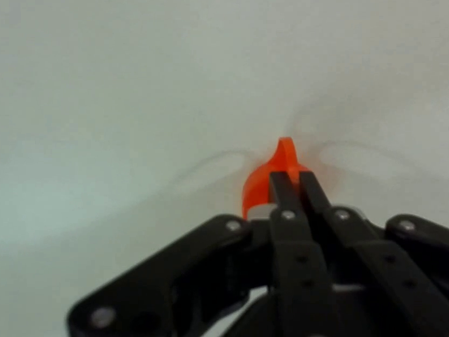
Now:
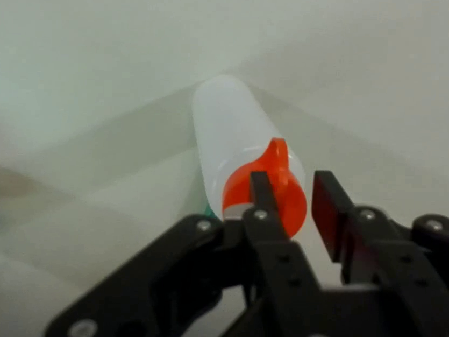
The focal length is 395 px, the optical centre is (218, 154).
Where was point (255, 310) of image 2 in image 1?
on the gripper
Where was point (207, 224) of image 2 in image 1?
on the gripper
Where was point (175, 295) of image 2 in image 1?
on the gripper
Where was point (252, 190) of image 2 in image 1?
on the gripper
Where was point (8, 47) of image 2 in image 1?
out of view
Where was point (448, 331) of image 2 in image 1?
on the gripper
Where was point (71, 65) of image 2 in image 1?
out of view
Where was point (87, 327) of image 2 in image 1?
on the gripper
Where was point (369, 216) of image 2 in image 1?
on the gripper
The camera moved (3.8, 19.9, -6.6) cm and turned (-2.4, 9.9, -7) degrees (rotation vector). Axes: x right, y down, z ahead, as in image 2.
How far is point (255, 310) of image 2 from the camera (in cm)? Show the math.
In image 1: it moves with the camera, so can't triangulate
Estimated depth ≈ 9.0 cm
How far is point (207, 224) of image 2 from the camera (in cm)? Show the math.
In image 1: it moves with the camera, so can't triangulate
Estimated depth ≈ 11.9 cm
